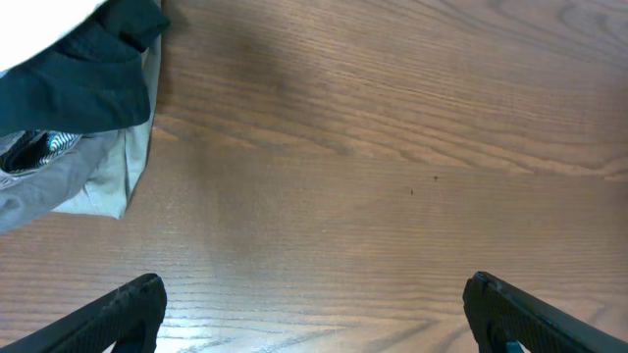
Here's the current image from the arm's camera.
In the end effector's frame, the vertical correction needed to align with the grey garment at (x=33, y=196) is 3.2 centimeters down.
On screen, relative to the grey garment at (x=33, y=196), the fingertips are lower.
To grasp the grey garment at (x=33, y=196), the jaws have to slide left.
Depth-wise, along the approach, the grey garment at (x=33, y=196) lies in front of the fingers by 11.1 centimeters.
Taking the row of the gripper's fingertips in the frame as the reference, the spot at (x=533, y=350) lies below it.
